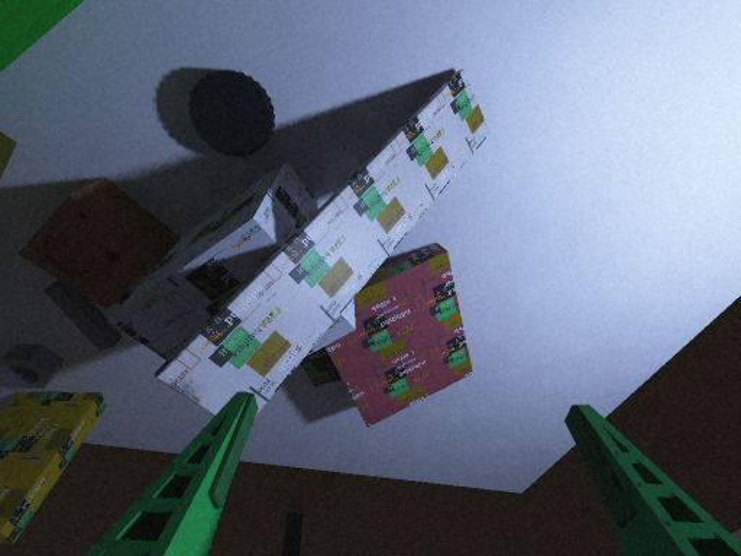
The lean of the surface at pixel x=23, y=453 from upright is 0°.
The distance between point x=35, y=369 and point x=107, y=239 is 0.190 m.
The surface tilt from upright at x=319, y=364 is 90°.
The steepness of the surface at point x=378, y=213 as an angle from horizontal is 40°.
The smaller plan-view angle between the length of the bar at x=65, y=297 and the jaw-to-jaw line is 76°.
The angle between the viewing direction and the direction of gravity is 33°.
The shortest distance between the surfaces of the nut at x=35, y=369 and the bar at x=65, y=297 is 0.056 m.
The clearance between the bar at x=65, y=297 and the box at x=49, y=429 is 0.081 m.
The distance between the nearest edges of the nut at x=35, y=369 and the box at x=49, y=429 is 0.029 m.
